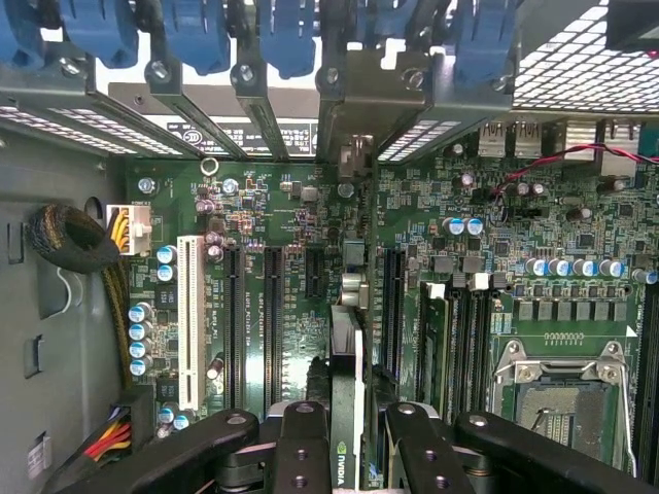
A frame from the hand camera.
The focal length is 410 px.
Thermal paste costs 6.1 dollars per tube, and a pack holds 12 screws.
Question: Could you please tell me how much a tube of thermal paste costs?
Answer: 6.1 dollars.

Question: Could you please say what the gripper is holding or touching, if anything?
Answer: It appears to be holding an upright card marked NVIDIA.

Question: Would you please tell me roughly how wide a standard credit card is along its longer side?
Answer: A standard credit card is about 8.56 centimetres along its longer side.

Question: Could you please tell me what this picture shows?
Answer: It shows a black gripper working inside an open computer case, above a green circuit board full of slots and electronic parts.

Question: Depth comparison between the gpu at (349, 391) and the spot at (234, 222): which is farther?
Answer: the spot at (234, 222)

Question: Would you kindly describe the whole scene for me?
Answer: The inside of a metal computer case is seen from above, with a green motherboard carrying expansion slots, capacitors and a processor socket. Blue plastic clips line the top edge, and bundles of coloured wires run along the left side. A black gripper reaches in from the bottom, around an upright card marked NVIDIA.

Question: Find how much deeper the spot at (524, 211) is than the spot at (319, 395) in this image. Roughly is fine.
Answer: 3 in

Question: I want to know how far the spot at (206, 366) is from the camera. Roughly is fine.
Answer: 8 in

